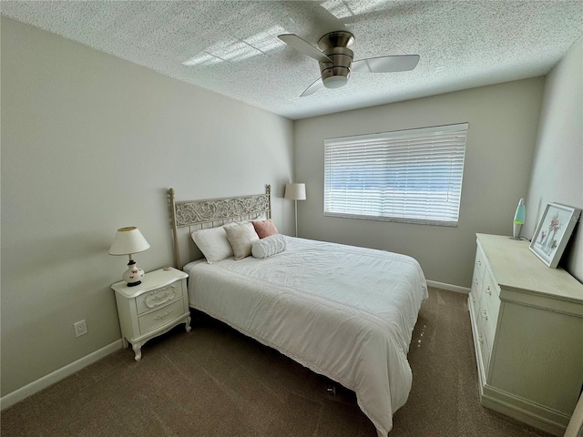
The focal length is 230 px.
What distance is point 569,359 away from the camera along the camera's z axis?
50.8 inches

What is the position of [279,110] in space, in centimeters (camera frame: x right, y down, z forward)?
(-19, -167, 357)

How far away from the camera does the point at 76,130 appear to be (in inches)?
71.6

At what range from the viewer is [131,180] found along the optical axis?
2.15 m

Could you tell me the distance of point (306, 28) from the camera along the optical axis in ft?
5.29

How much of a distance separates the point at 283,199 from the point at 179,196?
1.90m

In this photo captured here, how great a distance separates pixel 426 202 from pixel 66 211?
3849mm

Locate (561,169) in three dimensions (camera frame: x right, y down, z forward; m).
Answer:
(2.16, -0.39, 1.85)

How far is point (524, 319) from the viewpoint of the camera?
1371 millimetres

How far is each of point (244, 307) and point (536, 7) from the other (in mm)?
2852

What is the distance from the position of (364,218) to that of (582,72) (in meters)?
2.46

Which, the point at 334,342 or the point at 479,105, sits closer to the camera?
the point at 334,342

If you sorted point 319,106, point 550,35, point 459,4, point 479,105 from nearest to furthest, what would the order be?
point 459,4 < point 550,35 < point 479,105 < point 319,106

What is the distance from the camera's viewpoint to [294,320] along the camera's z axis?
5.60ft

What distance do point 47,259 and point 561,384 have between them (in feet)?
11.4

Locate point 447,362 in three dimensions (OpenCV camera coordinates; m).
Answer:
(1.32, 1.22, 1.95)

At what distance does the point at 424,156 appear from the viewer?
10.2 ft

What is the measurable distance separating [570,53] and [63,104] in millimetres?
4001

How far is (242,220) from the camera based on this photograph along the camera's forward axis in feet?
11.0

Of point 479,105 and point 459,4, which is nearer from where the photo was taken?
point 459,4

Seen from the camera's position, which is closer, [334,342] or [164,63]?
[334,342]

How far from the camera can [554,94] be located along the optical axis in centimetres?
212

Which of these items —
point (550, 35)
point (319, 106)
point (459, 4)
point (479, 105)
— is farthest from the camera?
point (319, 106)
